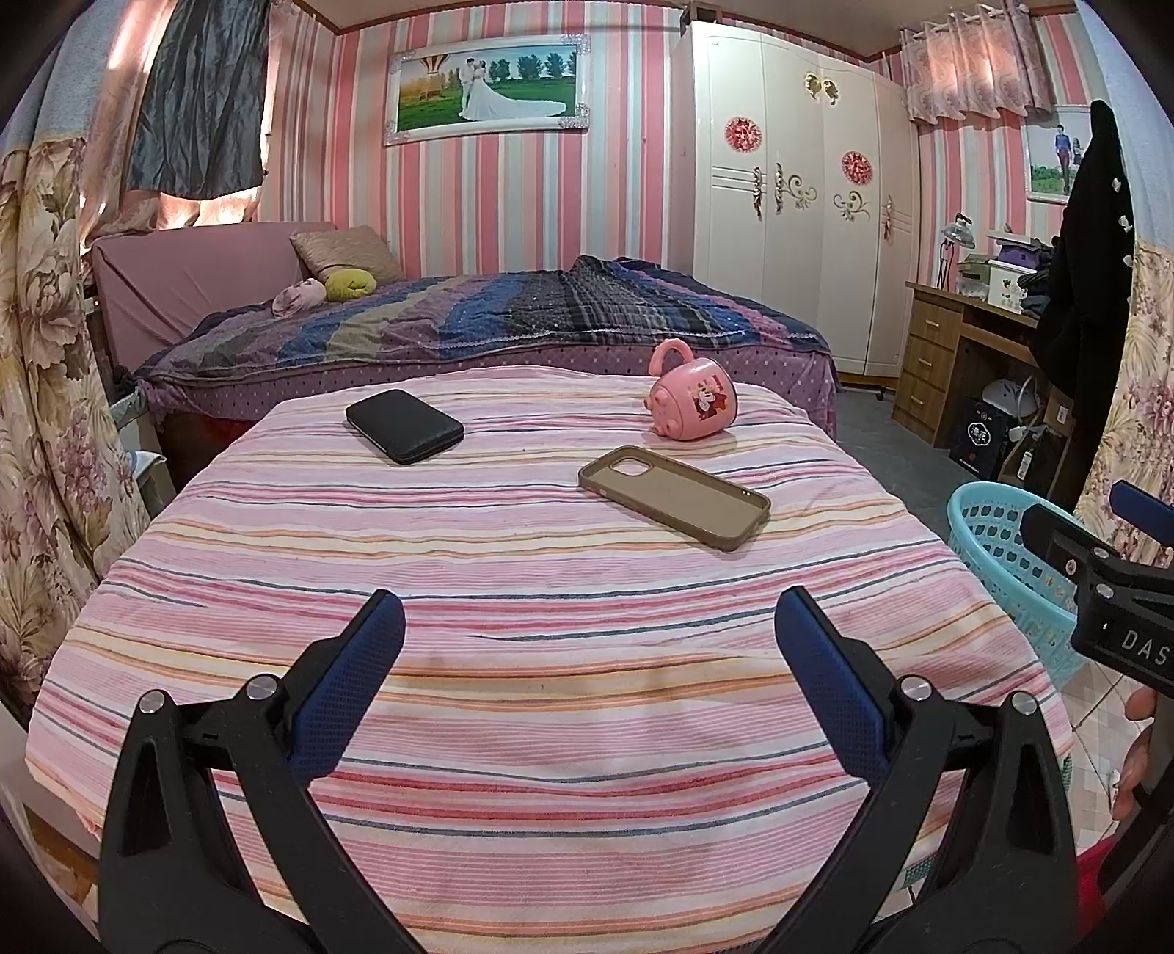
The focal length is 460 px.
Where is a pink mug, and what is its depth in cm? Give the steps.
Position in the image: (690, 402)
Endpoints: (653, 386), (736, 397)
Size in pixels = sqrt((736 - 653)**2 + (397 - 386)**2) = 84 px
Actual size ~ 8.4 cm
Distance from the camera = focal length * actual size / size in pixels = 460 * 8.4 / 84 = 46.0 cm
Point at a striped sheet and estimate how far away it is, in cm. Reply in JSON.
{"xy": [588, 756], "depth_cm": 16.6}
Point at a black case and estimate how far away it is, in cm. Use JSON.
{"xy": [397, 422], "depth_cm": 44.8}
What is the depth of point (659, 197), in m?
2.544
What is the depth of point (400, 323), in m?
1.048
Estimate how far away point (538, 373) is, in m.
0.568
